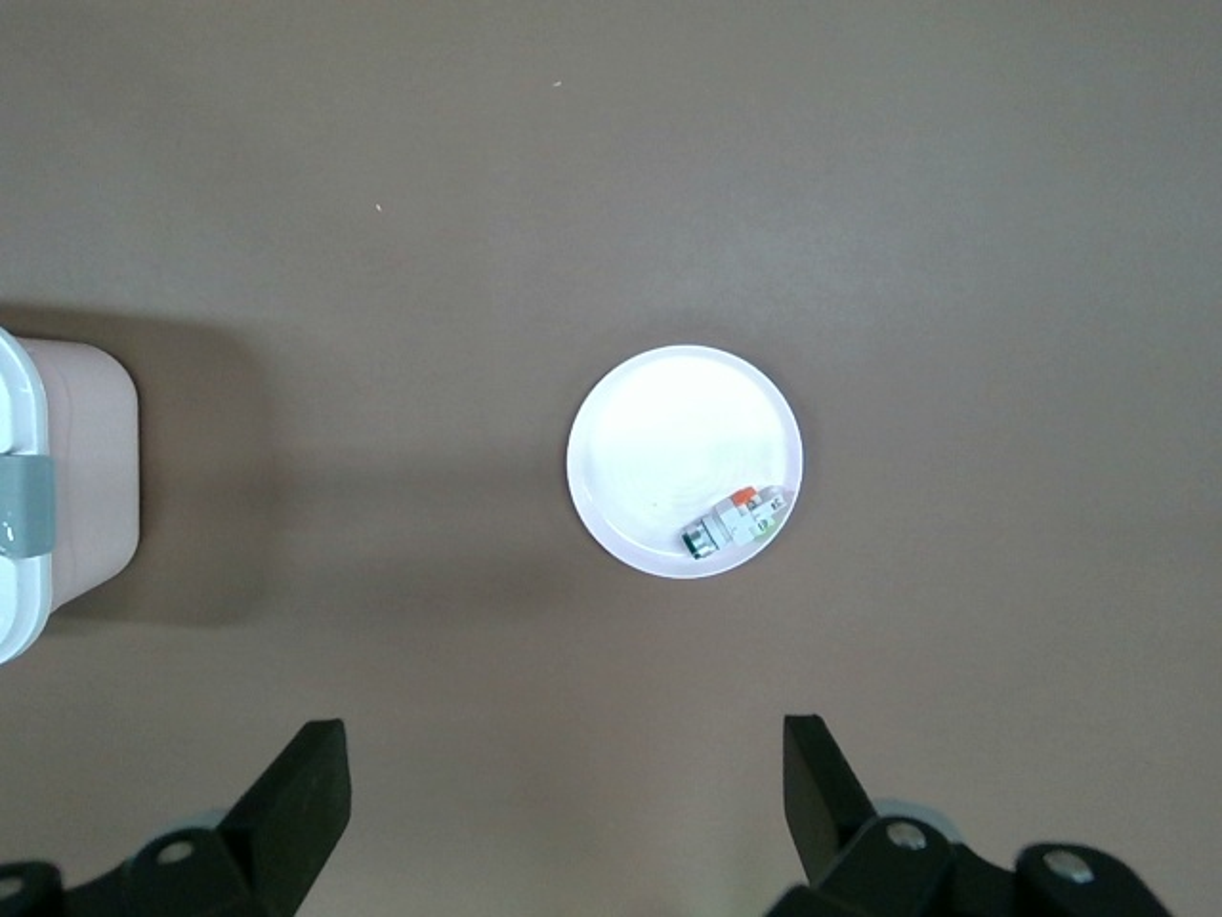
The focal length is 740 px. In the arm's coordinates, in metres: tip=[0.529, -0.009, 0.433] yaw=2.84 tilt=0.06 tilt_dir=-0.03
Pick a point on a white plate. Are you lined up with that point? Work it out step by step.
White plate: at (650, 447)
Going straight down, the gripper lands at: (627, 464)
Error right in the image ≈ 0.018 m
Error up in the image ≈ 0.014 m
Image right, in the arm's axes = (cos(yaw), sin(yaw)) = (cos(2.84), sin(2.84)) = (-0.955, 0.297)
Image up, in the arm's axes = (-sin(yaw), cos(yaw)) = (-0.297, -0.955)
Move = error right × image right + error up × image up = 0.018 × (-0.955, 0.297) + 0.014 × (-0.297, -0.955) = (-0.021, -0.008) m
Goal = tip + move = (0.529, -0.009) + (-0.021, -0.008) = (0.508, -0.017) m
Length of the move = √((-0.021)² + (-0.008)²) = 0.022 m
Lined up (within 0.02 m)? 0.022 ≥ 0.02, so no
